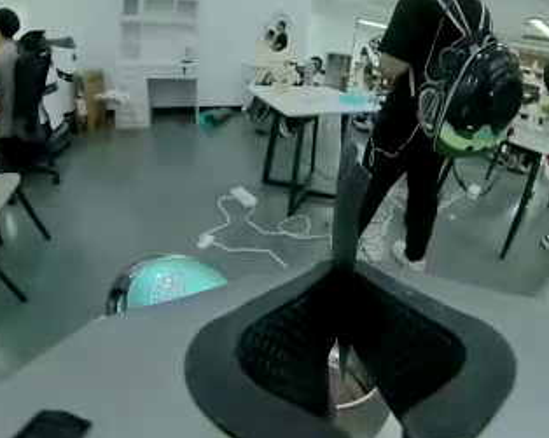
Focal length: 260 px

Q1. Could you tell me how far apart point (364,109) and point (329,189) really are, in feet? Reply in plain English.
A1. Straight line: 3 feet.

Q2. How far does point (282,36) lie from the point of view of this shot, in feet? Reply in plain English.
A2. Roughly 12 feet from the viewpoint.

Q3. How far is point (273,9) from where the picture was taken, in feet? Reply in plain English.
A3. Close to 11 feet.

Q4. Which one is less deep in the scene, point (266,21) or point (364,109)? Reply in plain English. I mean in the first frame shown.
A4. The nearer one is point (364,109).

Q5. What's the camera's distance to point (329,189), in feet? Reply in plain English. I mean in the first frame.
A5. About 7 feet from the camera.

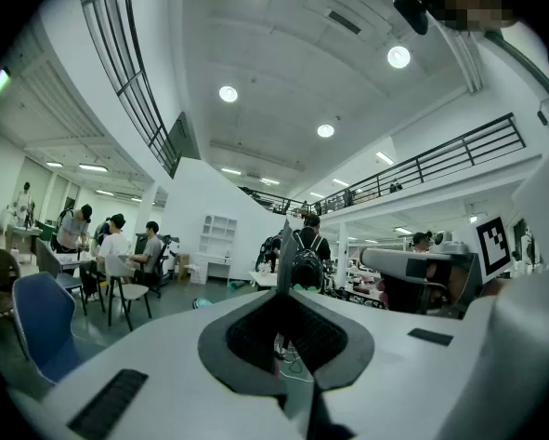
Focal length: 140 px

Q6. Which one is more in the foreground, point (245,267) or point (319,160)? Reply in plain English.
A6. Pretty sure it's point (245,267).

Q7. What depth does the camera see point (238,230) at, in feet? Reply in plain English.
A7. Approximately 15 feet.

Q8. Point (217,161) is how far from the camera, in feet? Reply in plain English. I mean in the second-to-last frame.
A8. Around 9 feet.

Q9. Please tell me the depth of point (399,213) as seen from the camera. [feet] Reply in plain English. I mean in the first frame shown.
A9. Around 6 feet.

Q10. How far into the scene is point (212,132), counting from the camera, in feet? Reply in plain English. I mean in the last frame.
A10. It's 20 feet away.

